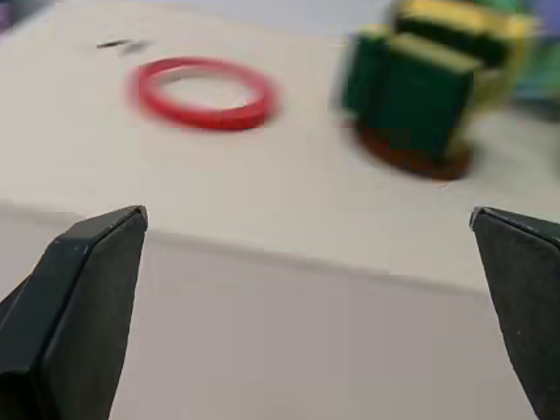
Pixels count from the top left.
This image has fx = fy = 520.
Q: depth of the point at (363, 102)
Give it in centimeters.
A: 40
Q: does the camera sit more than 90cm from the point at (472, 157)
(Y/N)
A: N
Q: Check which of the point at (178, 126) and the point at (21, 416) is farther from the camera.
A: point at (178, 126)
